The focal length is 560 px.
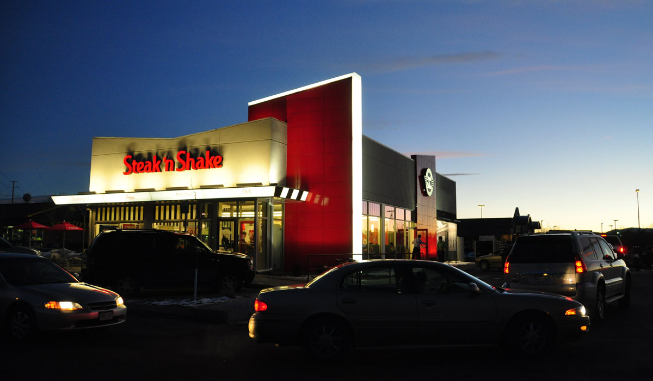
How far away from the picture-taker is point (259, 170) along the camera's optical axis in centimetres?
2459

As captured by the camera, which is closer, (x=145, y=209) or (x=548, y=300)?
(x=548, y=300)

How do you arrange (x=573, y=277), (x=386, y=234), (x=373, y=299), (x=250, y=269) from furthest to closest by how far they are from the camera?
(x=386, y=234)
(x=250, y=269)
(x=573, y=277)
(x=373, y=299)

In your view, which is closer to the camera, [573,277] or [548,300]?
[548,300]

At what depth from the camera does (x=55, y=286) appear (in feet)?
31.8

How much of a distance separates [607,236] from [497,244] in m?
32.9

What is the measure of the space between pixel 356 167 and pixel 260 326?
17.8m

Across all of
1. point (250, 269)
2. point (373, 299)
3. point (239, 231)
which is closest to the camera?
point (373, 299)

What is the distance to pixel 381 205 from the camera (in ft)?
101

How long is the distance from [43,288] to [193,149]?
17314 mm

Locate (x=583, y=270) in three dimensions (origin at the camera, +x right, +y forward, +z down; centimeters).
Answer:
(522, 1135, 162)

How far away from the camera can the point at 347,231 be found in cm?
2506

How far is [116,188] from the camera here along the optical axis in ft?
92.6

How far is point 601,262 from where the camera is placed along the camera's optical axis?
12430mm

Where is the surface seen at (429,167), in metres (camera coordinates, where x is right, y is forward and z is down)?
(7.42, 40.16, -1.66)

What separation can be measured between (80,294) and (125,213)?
19554 mm

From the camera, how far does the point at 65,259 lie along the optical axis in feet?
92.4

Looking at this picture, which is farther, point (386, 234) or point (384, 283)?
point (386, 234)

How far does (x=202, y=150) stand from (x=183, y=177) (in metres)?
1.62

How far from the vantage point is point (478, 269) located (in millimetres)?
34312

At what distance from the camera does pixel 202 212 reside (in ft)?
82.9

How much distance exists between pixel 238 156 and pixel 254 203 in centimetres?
256

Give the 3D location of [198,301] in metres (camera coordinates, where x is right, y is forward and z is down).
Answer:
(-3.37, 14.73, 2.92)
